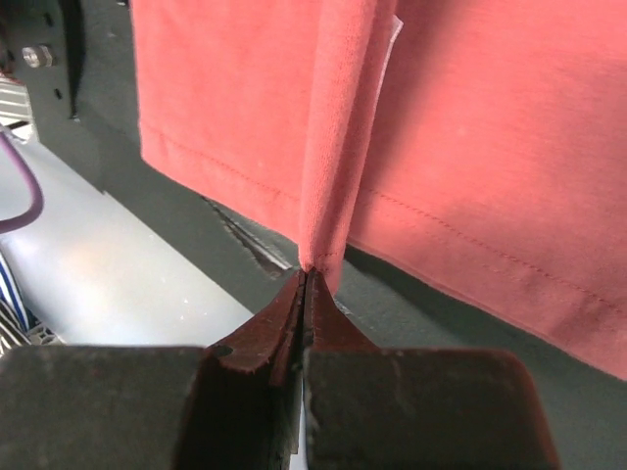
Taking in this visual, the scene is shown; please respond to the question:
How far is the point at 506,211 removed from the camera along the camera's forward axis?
0.123 metres

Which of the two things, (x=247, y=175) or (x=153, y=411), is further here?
(x=247, y=175)

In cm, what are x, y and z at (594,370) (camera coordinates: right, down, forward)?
(9.5, 4.8, 13.2)

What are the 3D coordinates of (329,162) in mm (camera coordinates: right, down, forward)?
(3, -24, 130)

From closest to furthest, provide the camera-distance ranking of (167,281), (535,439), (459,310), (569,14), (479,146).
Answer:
(535,439) < (569,14) < (479,146) < (459,310) < (167,281)

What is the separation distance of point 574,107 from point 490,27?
0.100ft

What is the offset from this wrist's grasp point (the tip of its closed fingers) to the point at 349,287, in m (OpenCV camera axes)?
(0.018, 0.006, 0.024)

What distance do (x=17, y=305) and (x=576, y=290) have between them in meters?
0.614

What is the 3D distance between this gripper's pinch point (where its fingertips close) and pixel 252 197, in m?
0.048

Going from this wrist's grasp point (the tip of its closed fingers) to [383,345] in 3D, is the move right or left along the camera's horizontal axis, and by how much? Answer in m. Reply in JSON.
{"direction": "right", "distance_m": 0.034}

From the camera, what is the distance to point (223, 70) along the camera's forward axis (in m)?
0.152

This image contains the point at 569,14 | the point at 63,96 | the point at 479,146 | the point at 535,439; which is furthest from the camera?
the point at 63,96

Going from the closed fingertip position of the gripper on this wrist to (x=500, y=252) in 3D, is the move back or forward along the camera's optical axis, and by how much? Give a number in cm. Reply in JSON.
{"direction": "back", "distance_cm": 1.9}

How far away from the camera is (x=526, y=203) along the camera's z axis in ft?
0.388

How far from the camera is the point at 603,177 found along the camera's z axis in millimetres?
104

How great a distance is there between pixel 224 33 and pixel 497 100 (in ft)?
0.332

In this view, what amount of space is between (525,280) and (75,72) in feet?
0.768

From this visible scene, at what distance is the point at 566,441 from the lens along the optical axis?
15.2cm

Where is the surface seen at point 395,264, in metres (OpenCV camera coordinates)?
(0.029, 0.012, 0.149)

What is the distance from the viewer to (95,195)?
263 mm

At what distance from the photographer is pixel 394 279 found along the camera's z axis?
0.519 ft

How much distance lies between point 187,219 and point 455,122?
0.503ft

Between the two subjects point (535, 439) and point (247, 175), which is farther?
point (247, 175)

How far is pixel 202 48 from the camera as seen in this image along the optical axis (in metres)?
0.153

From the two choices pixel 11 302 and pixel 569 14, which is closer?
pixel 569 14

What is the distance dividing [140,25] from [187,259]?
0.129 m

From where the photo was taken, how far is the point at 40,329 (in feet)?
1.711
